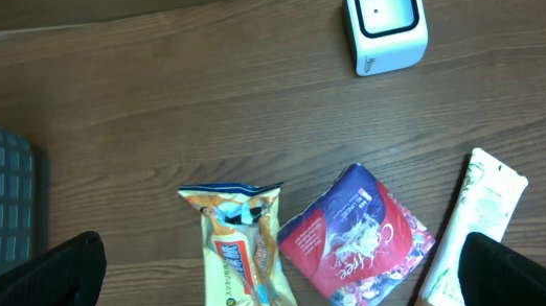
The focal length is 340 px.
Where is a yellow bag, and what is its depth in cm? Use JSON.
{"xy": [248, 291], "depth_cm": 40.0}
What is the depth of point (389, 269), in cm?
35.4
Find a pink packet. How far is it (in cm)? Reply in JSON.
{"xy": [355, 241], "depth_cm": 35.9}
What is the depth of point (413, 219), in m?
0.37
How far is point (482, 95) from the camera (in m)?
0.45
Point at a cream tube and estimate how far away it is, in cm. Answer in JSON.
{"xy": [495, 184], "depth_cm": 39.4}
